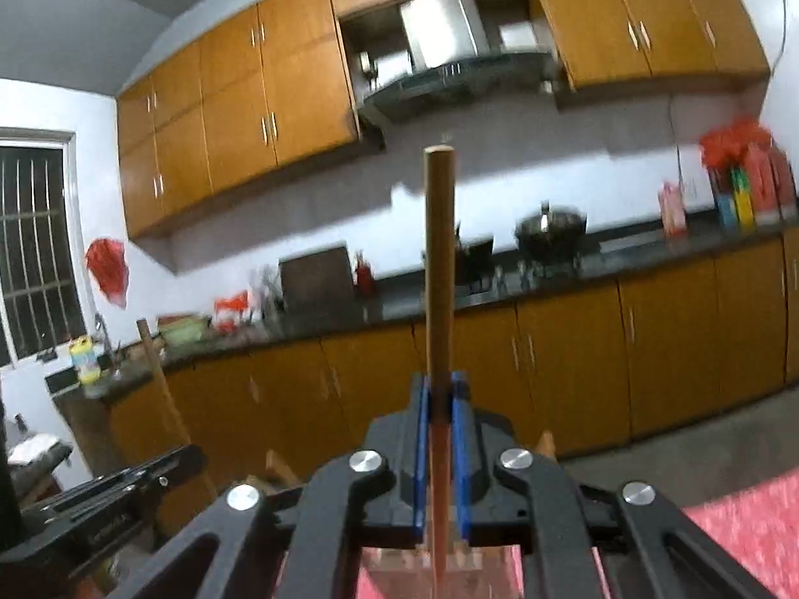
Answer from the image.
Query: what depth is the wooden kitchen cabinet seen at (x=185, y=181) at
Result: approx. 173.7 centimetres
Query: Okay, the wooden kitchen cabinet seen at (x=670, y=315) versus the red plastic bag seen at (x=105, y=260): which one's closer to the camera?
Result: the wooden kitchen cabinet
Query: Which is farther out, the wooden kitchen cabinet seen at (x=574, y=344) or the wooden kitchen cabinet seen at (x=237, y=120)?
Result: the wooden kitchen cabinet seen at (x=237, y=120)
